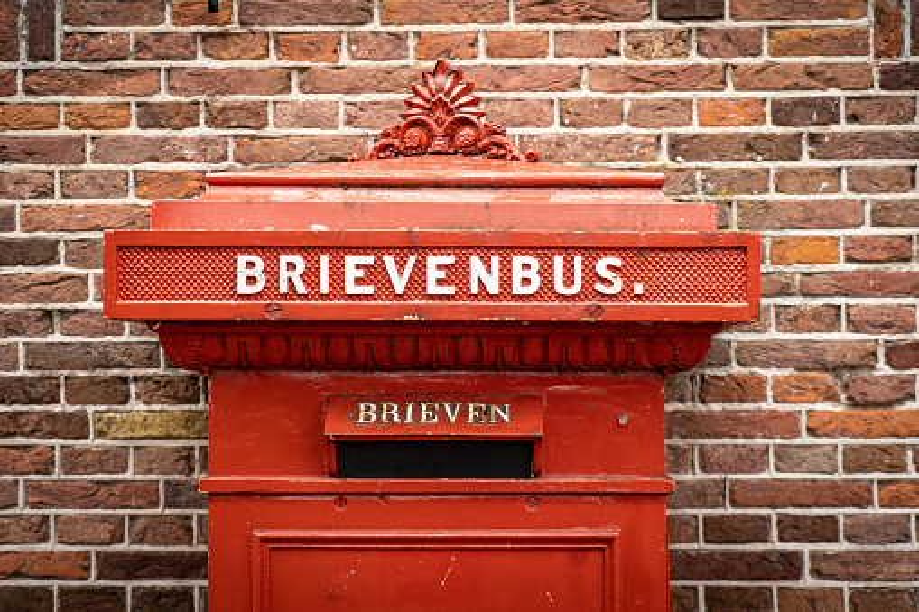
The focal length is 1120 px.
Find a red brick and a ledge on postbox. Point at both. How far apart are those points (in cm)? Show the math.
Red brick: pixel (806, 354), depth ≈ 173.8 cm
Ledge on postbox: pixel (436, 262), depth ≈ 125.8 cm
Offset across the image ≈ 57.8 cm
Depth offset = 173.8 - 125.8 = 48.0 cm
Straight-line distance = √(offset across the image² + depth offset²) = √(57.8² + 48.0²) = 75.1 cm
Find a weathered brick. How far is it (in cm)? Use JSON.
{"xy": [800, 493], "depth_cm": 173.0}
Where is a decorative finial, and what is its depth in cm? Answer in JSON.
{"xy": [445, 123], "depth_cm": 148.7}
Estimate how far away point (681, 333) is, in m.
1.305
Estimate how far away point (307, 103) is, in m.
1.757
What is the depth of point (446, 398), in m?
1.337
